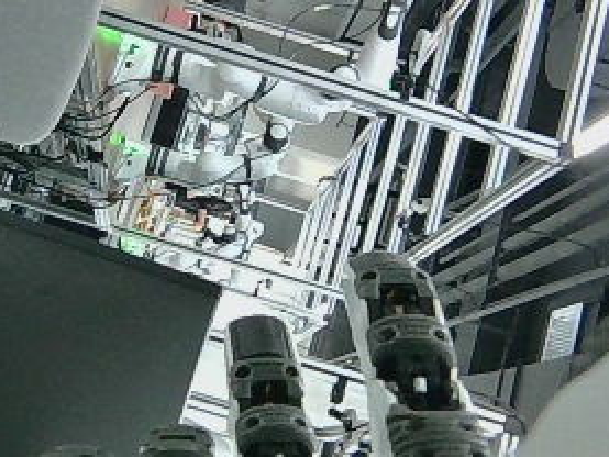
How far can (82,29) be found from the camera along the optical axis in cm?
157.0

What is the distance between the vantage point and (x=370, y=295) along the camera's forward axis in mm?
239

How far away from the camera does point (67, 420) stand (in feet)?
1.825

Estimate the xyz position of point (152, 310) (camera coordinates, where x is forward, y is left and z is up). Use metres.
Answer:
(0.499, 0.075, -0.041)

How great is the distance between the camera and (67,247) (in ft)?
1.596

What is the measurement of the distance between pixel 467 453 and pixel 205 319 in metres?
0.302

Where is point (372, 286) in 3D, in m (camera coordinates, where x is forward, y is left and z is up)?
(0.241, -0.016, -0.014)

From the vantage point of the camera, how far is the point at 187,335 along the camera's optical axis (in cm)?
50.4

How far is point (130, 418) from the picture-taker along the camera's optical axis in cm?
54.7

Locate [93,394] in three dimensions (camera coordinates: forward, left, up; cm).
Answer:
(54.1, 11.3, -8.9)

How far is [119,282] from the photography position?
49.2 cm

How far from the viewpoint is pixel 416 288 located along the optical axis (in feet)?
0.782

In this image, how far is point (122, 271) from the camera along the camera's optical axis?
48.8cm
